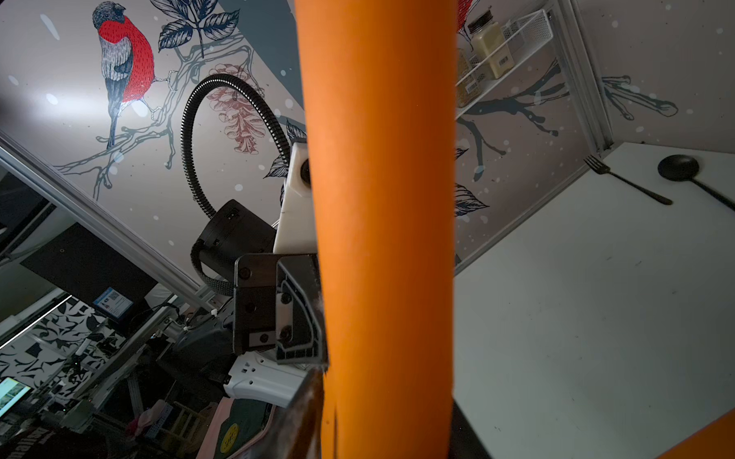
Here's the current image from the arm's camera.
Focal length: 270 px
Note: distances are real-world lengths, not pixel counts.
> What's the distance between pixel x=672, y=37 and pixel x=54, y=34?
109.8 cm
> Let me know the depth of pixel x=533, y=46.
51.7 cm
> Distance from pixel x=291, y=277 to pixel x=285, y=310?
2.7 cm
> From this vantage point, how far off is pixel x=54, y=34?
48.8 cm
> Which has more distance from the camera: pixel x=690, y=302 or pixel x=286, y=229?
pixel x=690, y=302
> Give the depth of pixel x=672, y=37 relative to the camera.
47.1 cm
